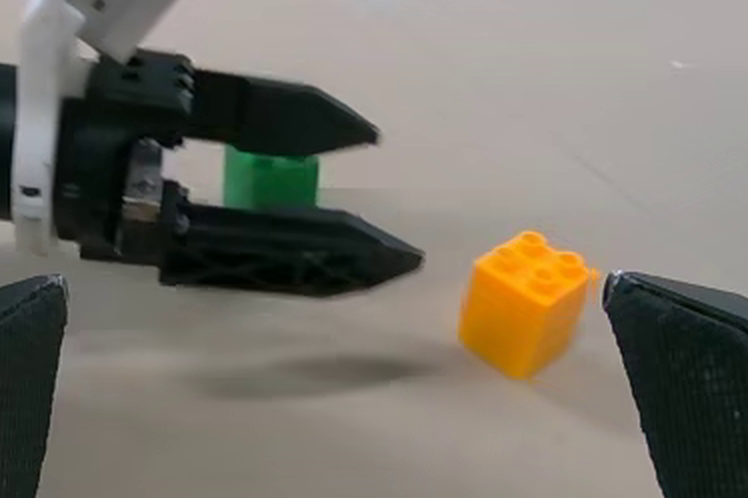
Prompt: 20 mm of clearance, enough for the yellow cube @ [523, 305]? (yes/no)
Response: no

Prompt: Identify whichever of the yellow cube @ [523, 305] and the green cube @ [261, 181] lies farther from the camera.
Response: Farther: the green cube

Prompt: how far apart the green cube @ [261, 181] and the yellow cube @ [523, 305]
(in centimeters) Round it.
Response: Around 11 cm, point to point.

